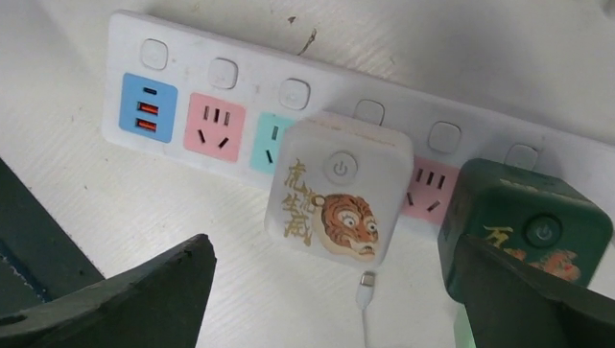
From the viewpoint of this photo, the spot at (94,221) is 317mm away.
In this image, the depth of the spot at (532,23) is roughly 213mm.
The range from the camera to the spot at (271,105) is 233mm.
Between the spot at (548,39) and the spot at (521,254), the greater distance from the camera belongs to the spot at (548,39).
